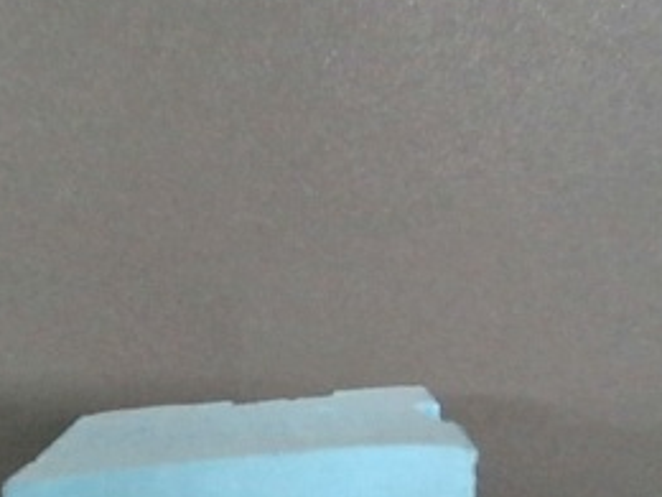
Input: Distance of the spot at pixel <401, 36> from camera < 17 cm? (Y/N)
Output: N
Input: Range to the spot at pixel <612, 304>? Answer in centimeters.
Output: about 21.3 cm
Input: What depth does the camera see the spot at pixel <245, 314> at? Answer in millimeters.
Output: about 210 mm
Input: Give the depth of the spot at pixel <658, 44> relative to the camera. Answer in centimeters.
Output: about 21.1 cm
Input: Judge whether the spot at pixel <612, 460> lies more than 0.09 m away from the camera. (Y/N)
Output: Y
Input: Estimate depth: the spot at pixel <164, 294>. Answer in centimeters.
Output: about 20.9 cm
